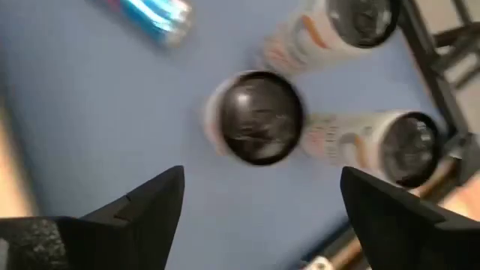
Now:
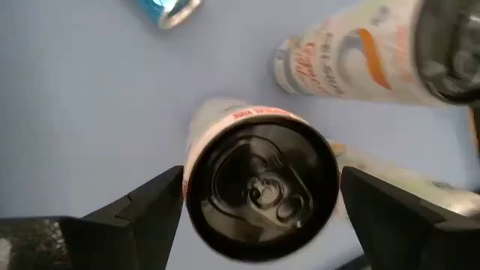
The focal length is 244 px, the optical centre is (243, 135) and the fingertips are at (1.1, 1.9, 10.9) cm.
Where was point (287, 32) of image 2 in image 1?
[260, 34]
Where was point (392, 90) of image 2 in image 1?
[329, 49]
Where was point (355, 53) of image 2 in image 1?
[303, 32]
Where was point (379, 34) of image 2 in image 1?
[312, 16]
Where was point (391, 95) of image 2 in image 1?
[330, 53]
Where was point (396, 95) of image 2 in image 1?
[333, 52]
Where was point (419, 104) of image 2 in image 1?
[353, 57]
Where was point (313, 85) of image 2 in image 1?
[286, 66]
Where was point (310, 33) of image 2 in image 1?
[276, 29]
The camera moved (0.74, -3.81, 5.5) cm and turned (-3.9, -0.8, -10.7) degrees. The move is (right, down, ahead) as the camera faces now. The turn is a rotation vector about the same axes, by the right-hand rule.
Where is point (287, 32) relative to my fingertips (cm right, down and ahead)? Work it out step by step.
Same point in image 1: (260, 34)
Lens distortion: small
Corrected for the turn = (260, 34) rotated by (3.9, 0.8, 10.7) degrees = (285, 19)
Shift in y = 19 − 32 = -13 px
Pixels from centre = 19 − 135 = -116 px
Depth = (focal length × move down − pixels from centre × move ahead) ÷ shift = (244 × (-3.81) − (-116) × 5.5) ÷ (-13) = (-929.64 − (-638)) ÷ (-13) = -291.64 ÷ (-13) = 22.4 cm
Right of the camera = (x − centre x) × depth ÷ focal length = (287 − 243) × 22.4 ÷ 244 = 4.0 cm
Down from the camera = (y − centre y) × depth ÷ focal length = (32 − 135) × 22.4 ÷ 244 = -9.5 cm
From the fingertips = (right, down, depth) − fingertips = (4.0, -9.5, 22.4) − (1.1, 1.9, 10.9) = (2.9, -11.4, 11.5) cm
Would the fingertips close on that exact spot? no
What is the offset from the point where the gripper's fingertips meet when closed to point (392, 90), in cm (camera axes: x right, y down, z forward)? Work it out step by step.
Same point in image 1: (329, 49)
Lens distortion: small
Corrected for the turn = (329, 49) rotated by (3.9, 0.8, 10.7) degrees = (352, 48)
Shift in y = 48 − 90 = -42 px
Pixels from centre = 48 − 135 = -87 px
Depth = (focal length × move down − pixels from centre × move ahead) ÷ shift = (244 × (-3.81) − (-87) × 5.5) ÷ (-42) = (-929.64 − (-478.5)) ÷ (-42) = -451.14 ÷ (-42) = 10.7 cm
Right of the camera = (x − centre x) × depth ÷ focal length = (392 − 243) × 10.7 ÷ 244 = 6.5 cm
Down from the camera = (y − centre y) × depth ÷ focal length = (90 − 135) × 10.7 ÷ 244 = -2.0 cm
From the fingertips = (right, down, depth) − fingertips = (6.5, -2.0, 10.7) − (1.1, 1.9, 10.9) = (5.4, -3.9, -0.2) cm
Would the fingertips close on that exact spot? no
